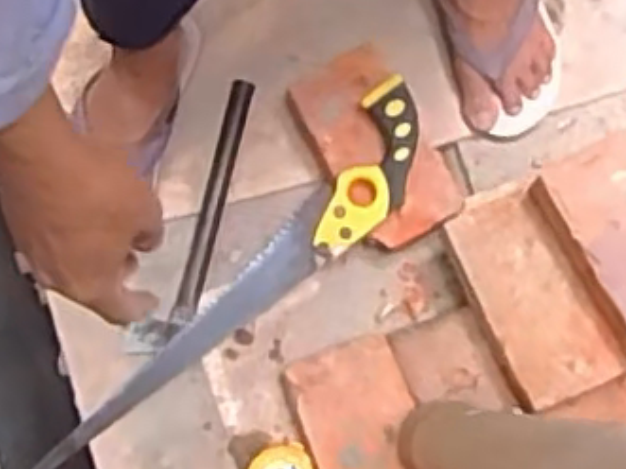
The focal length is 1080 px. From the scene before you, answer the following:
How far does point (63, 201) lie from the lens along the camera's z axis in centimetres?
50.3

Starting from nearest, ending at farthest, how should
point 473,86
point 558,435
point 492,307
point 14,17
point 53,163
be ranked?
point 14,17 → point 53,163 → point 558,435 → point 492,307 → point 473,86

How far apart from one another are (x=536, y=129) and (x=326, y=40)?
226 millimetres

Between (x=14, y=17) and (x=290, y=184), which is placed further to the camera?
(x=290, y=184)

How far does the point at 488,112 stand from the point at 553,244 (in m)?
0.175

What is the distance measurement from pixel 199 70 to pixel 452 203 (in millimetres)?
279

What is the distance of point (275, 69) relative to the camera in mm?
1071

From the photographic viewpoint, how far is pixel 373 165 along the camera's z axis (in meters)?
0.994

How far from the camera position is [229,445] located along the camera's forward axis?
38.08 inches

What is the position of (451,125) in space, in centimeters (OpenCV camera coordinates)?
(13.7, -10.7, 107.6)

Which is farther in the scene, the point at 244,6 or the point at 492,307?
the point at 244,6

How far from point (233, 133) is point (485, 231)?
267mm

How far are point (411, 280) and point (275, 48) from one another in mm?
268

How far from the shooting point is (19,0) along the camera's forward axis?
0.425 meters

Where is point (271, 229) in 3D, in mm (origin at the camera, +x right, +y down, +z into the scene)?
(-40, -4, 1046)

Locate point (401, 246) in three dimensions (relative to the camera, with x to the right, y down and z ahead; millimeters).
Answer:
(84, 12, 1013)

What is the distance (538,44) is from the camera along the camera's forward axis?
106.7cm

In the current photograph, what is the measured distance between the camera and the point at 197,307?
3.270 ft

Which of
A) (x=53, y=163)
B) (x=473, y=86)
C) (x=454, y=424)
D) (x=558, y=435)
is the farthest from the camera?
(x=473, y=86)

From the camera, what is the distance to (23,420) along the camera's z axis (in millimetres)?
1538

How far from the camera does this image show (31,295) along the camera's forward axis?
5.303ft

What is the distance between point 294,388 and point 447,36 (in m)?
0.382
